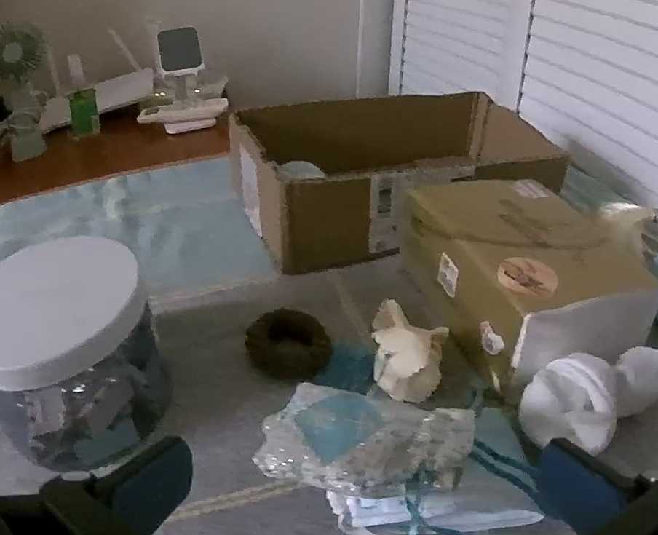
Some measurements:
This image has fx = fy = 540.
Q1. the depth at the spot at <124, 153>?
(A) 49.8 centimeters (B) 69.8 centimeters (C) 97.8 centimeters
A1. (B)

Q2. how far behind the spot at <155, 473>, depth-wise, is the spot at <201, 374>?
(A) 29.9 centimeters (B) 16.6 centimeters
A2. (B)

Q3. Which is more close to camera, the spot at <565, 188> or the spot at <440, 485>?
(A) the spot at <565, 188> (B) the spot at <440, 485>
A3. (B)

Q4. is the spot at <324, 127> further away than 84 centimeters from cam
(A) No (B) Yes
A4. (A)

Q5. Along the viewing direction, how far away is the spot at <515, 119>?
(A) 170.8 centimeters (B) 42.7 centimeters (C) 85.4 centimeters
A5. (B)

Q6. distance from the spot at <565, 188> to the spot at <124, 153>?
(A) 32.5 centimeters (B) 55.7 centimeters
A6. (B)

